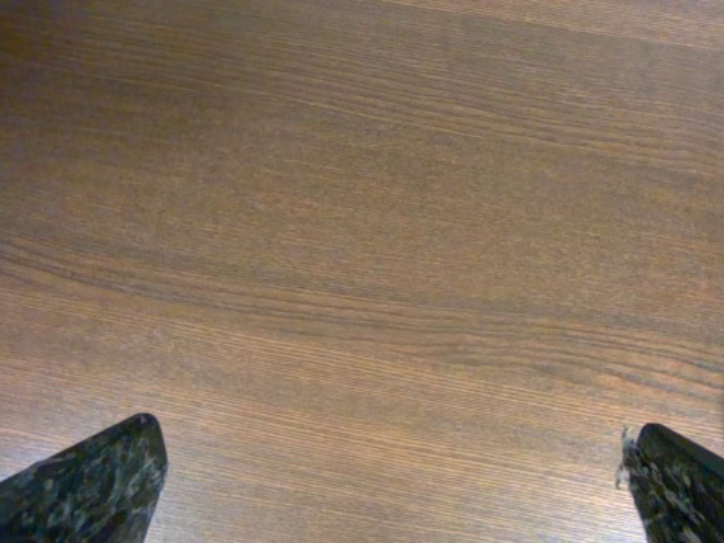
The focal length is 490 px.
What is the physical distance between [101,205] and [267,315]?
15.5 centimetres

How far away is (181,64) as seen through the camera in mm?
407

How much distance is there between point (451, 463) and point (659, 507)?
257mm

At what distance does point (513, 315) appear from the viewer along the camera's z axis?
34.0 centimetres

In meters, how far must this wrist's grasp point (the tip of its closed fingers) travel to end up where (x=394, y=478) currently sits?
0.254

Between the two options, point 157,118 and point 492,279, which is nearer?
point 492,279

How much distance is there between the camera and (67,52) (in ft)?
1.374

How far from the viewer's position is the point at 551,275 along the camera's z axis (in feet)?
1.125

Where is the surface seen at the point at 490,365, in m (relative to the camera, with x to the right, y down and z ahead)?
(0.090, 0.066, 0.334)

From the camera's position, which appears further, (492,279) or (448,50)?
(448,50)

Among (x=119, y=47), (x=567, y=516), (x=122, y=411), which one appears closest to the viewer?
(x=567, y=516)

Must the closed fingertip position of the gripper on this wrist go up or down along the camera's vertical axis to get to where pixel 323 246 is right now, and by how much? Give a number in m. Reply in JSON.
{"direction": "up", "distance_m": 0.052}

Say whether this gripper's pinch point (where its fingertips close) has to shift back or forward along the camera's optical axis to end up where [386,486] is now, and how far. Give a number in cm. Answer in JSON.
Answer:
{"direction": "forward", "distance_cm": 23.1}

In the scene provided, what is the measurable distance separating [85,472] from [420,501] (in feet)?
0.941

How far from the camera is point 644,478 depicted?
0.087 m

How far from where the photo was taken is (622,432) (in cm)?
31.6

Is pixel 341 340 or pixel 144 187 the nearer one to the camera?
pixel 341 340

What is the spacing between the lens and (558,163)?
1.180ft

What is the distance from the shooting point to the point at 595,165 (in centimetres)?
35.7

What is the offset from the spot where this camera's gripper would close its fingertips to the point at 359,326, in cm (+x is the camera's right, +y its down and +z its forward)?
(-0.9, 0.5, 25.4)

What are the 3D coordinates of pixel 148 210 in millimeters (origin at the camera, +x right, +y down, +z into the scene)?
(-159, -46, 383)

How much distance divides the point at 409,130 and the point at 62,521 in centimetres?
34.7

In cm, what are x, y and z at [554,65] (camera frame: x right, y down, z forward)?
(15.4, -16.4, 37.6)

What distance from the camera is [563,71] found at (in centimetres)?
37.5

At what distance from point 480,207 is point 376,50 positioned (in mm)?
155

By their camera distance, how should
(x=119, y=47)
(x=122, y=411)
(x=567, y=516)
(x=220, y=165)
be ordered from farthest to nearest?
(x=119, y=47), (x=220, y=165), (x=122, y=411), (x=567, y=516)

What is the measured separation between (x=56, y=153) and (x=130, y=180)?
2.56 inches
